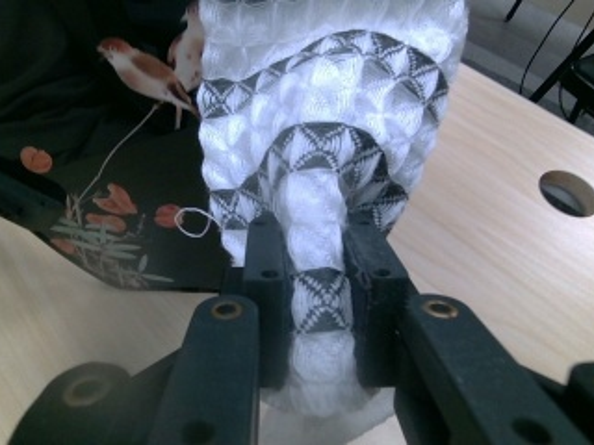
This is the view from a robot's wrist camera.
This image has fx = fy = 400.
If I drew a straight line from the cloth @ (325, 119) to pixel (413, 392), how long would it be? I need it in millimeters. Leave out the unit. 60
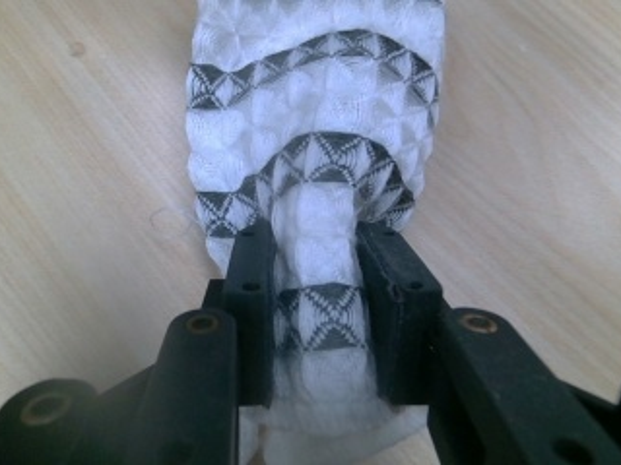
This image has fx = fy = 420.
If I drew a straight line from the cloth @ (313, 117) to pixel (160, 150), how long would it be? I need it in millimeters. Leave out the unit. 65
